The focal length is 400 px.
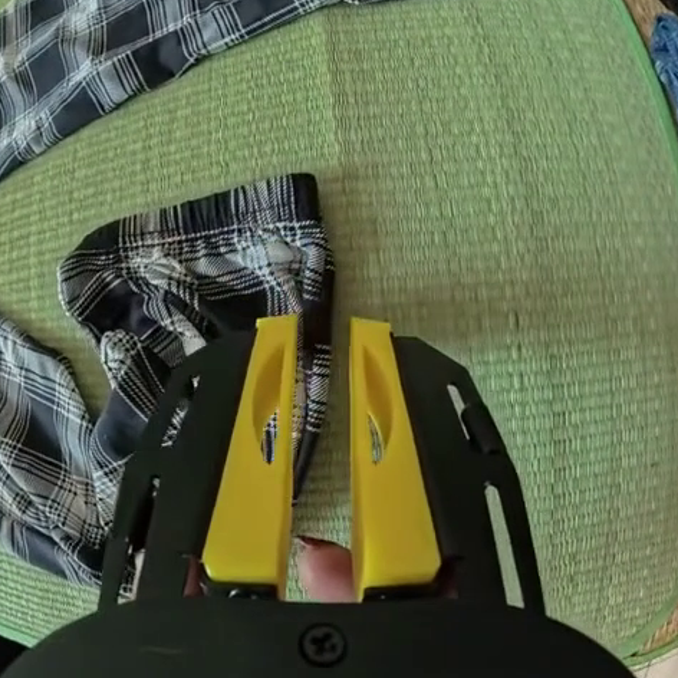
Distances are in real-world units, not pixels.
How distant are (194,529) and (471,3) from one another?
23.8cm

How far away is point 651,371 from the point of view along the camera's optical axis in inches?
5.83

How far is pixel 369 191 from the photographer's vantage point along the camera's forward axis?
6.32 inches

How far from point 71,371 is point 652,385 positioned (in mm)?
278

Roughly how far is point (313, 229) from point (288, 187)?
0.069ft

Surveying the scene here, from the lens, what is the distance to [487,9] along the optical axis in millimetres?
152

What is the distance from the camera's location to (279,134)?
0.538ft

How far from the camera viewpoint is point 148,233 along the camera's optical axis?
0.534ft

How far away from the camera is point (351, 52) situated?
6.28 inches

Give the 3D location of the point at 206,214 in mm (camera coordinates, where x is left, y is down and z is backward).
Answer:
(57, -53, -161)

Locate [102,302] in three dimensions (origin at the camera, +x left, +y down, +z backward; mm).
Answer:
(109, -17, -165)

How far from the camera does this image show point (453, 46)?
0.155m

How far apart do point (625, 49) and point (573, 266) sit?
0.131 m

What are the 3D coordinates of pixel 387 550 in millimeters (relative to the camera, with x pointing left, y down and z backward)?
(-8, 36, -63)

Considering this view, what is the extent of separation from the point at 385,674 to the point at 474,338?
0.133 metres

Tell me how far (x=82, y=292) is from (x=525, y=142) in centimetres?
21.1

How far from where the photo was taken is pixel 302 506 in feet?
0.538

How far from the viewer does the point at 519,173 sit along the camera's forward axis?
0.154m
